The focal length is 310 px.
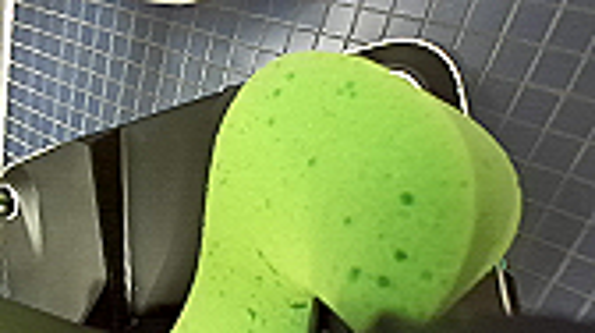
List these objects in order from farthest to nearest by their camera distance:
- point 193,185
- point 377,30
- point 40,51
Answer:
point 40,51, point 377,30, point 193,185

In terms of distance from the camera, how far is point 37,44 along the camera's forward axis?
812 mm

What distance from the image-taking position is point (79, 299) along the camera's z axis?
408 mm

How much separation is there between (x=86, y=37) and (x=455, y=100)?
845 millimetres

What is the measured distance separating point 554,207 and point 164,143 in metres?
0.562

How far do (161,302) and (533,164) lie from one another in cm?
55.2

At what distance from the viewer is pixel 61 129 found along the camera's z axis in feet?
2.701

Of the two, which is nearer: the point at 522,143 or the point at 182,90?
the point at 522,143

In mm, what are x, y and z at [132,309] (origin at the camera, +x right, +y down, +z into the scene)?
(-202, 182, 397)

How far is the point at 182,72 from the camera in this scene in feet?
2.180

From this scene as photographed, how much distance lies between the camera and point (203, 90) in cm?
65.2

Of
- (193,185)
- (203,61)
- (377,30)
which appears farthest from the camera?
(203,61)

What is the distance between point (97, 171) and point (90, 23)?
53.3 centimetres

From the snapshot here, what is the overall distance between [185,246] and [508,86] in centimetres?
50.0

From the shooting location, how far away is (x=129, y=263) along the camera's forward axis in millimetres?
410

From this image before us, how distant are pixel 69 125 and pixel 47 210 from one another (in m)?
0.478

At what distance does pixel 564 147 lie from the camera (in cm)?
43.5

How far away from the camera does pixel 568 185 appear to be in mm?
440

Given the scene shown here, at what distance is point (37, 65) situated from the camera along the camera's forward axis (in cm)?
82.3

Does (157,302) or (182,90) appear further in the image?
(182,90)

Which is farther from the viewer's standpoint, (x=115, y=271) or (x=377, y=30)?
(x=377, y=30)

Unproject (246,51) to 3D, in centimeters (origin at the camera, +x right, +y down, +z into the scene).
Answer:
(-8.4, -23.2, 60.8)

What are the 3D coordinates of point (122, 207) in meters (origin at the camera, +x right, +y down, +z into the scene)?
(-0.227, 0.052, 0.420)
